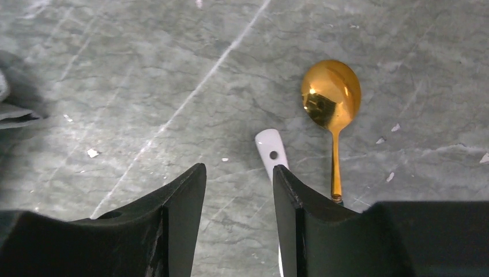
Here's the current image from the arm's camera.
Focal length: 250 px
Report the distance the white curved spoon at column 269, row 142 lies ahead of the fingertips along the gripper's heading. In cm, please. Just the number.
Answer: 3.1
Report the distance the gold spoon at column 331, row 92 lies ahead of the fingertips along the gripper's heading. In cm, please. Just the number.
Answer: 5.1
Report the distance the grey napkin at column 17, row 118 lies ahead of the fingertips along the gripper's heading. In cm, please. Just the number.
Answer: 3.8
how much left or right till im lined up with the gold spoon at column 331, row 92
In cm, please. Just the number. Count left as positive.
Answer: -6.2
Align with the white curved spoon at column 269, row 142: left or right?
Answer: right
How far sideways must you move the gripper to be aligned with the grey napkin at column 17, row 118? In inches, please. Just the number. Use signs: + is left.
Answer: 6.1
